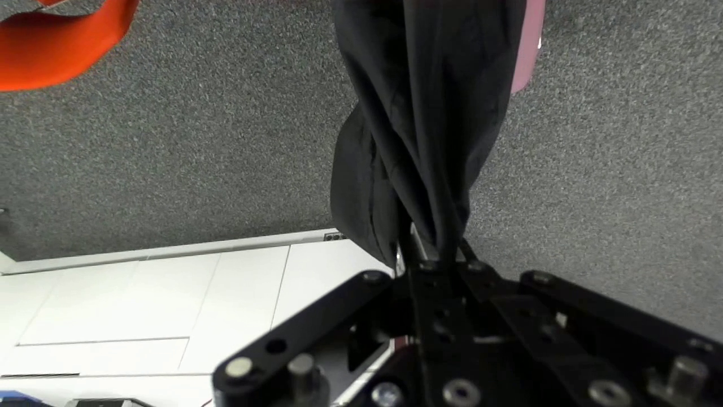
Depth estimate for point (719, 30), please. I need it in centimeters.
about 139.4cm

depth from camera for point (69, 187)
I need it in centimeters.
about 228.5cm

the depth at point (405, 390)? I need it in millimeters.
about 83mm

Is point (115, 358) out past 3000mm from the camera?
no

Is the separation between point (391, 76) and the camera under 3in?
no

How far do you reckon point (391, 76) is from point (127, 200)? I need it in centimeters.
about 254.0cm

